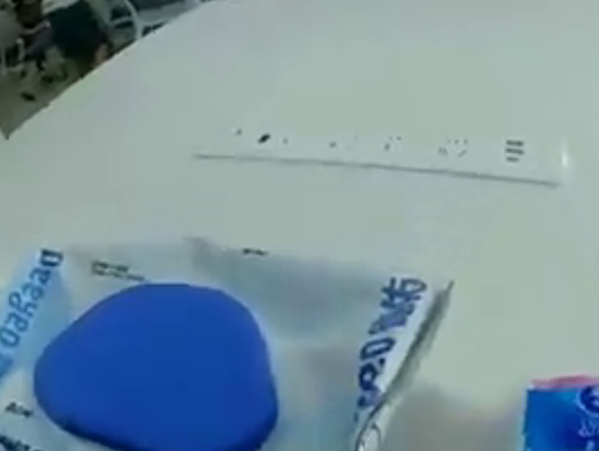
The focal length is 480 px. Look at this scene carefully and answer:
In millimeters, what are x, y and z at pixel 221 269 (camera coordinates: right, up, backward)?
(-37, -21, -223)

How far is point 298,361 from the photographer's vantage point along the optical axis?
183 millimetres

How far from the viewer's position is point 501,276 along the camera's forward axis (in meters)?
0.232

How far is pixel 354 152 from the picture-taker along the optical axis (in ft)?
1.152

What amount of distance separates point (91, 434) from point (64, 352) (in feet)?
0.145

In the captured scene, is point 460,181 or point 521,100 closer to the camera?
point 460,181

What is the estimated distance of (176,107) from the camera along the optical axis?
51.2cm

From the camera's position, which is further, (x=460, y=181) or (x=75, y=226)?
(x=75, y=226)

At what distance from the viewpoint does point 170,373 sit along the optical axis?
0.182 m

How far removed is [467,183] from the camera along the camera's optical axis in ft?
0.965

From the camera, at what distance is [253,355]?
0.187m

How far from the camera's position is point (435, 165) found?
31.6 cm

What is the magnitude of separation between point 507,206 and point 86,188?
36.5 centimetres

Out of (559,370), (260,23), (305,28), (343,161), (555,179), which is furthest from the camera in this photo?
(260,23)

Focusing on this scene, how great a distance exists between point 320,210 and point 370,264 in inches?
2.41

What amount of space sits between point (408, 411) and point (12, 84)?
491.8 cm

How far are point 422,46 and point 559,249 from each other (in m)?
0.332

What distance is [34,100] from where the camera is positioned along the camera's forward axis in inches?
137.34

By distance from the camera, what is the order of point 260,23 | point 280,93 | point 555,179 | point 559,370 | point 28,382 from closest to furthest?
point 559,370, point 28,382, point 555,179, point 280,93, point 260,23

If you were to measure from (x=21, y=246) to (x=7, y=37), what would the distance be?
511.7 cm

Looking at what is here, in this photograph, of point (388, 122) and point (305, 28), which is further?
point (305, 28)

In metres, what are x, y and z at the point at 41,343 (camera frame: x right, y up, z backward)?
(-0.144, -0.062, -0.230)

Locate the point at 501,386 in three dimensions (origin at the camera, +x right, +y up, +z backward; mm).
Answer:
(87, -70, -186)
